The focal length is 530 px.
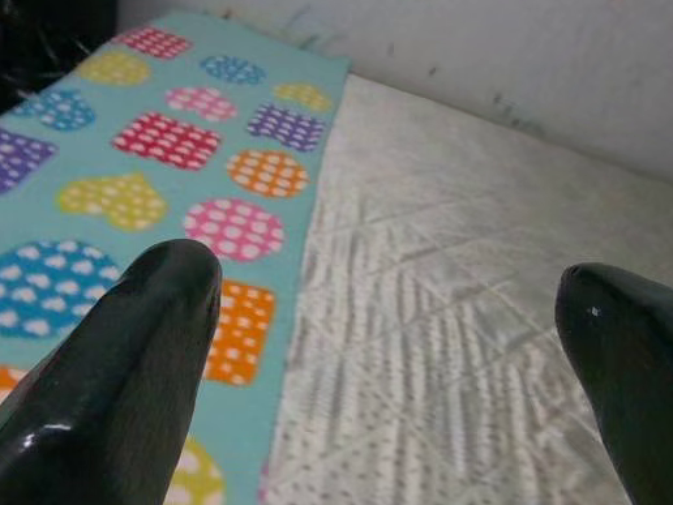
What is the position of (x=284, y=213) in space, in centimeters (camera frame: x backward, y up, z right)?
(-75.7, 5.5, -7.2)

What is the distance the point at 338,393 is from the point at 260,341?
9.8 centimetres

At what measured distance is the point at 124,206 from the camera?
26.28 inches

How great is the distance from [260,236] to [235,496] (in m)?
0.343

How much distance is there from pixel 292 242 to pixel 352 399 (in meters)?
0.247

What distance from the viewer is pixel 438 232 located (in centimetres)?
84.2

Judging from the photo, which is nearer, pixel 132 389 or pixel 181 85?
pixel 132 389

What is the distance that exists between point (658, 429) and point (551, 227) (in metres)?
0.969

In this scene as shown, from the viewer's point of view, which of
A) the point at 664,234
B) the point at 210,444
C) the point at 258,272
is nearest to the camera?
the point at 210,444

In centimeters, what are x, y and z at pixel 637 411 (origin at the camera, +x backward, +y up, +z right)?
(-7.5, -2.3, 4.3)

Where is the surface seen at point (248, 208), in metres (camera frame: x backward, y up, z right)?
(-0.739, 0.061, -0.120)

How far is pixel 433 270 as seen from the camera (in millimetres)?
756

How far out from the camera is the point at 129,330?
0.225ft

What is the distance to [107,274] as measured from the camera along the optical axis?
0.575 metres

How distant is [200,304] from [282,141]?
85.3 cm

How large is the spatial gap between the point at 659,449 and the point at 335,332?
1.789ft

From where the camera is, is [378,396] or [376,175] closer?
[378,396]

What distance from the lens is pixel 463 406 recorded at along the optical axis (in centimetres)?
57.5

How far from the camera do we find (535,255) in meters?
0.875

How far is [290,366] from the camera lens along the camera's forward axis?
1.813 ft

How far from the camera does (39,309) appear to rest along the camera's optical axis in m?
0.518

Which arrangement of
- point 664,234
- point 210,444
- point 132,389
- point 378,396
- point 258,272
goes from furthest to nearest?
point 664,234 → point 258,272 → point 378,396 → point 210,444 → point 132,389

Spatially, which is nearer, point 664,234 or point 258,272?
point 258,272
